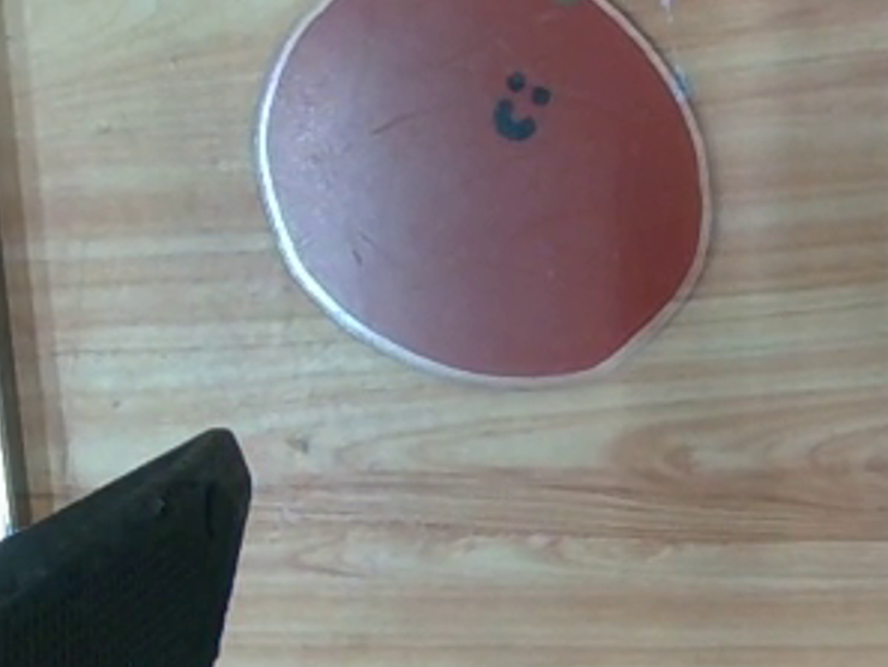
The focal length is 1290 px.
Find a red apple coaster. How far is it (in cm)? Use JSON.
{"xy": [479, 148], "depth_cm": 24.5}
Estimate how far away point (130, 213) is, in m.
0.252
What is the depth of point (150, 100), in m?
0.248
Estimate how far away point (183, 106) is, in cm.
24.7
